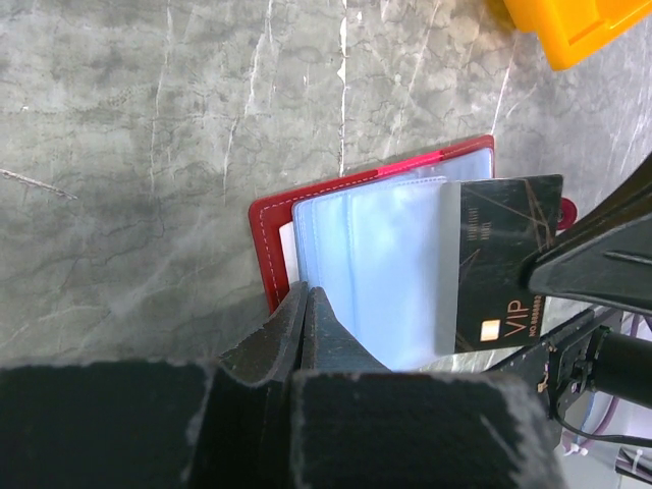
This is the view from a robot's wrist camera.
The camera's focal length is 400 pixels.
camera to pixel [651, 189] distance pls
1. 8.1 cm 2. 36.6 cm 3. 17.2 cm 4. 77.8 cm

3. 17.2 cm

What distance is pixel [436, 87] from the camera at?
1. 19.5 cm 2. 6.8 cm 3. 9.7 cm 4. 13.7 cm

1. 19.5 cm

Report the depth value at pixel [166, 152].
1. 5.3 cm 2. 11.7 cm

2. 11.7 cm

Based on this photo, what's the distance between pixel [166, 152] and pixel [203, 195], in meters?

0.017 m

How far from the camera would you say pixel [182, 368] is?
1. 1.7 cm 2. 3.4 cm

2. 3.4 cm

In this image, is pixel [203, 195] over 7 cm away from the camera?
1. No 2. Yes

2. Yes

